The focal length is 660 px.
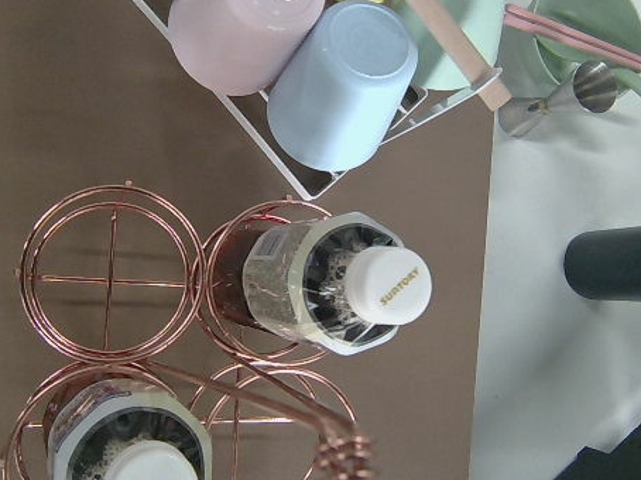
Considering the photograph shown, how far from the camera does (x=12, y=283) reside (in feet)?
1.39

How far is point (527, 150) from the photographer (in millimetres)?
678

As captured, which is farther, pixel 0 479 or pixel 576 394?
pixel 576 394

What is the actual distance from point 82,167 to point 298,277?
8.41 inches

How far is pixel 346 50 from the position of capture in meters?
0.33

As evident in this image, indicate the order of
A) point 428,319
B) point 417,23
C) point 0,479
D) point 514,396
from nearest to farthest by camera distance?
point 417,23, point 0,479, point 428,319, point 514,396

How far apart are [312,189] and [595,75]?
281 millimetres

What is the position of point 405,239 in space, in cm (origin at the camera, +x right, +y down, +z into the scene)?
(6.7, -0.1, 51.5)

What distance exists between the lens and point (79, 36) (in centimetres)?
44.7

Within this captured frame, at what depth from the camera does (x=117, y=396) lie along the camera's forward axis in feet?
1.01

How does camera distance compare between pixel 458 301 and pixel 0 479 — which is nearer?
pixel 0 479

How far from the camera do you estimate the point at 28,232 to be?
42.9cm

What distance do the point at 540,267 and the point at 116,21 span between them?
1.521 ft

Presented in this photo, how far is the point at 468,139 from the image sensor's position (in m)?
0.54

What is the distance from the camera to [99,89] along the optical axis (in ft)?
1.47

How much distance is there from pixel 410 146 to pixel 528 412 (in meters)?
0.31

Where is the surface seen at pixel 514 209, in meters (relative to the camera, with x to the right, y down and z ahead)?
(0.196, -0.031, 0.669)

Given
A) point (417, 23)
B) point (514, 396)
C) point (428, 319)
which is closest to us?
point (417, 23)

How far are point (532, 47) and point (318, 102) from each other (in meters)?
0.36

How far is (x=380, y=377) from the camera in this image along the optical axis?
1.644 feet

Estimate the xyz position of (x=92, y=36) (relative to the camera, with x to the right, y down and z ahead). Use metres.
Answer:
(-0.159, -0.142, 0.450)

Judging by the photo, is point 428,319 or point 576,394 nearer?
point 428,319
